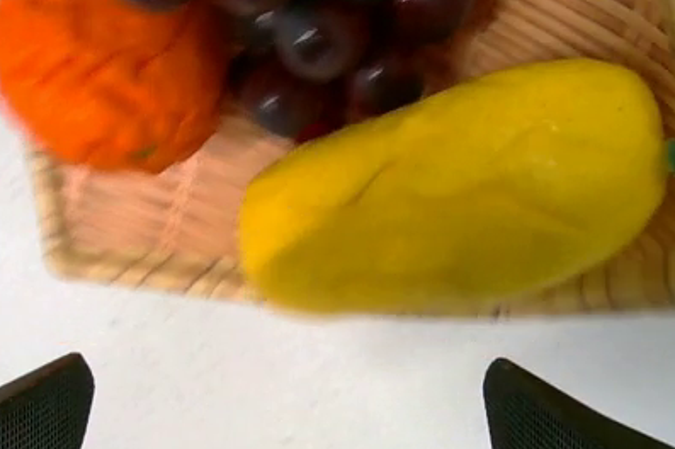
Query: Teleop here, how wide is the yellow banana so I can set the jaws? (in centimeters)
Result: That'd be about 5.2 centimetres.
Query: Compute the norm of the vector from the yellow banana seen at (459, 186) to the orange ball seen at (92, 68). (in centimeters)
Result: Around 9.5 centimetres, point to point.
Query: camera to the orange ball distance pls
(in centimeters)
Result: Looks like 16.5 centimetres.
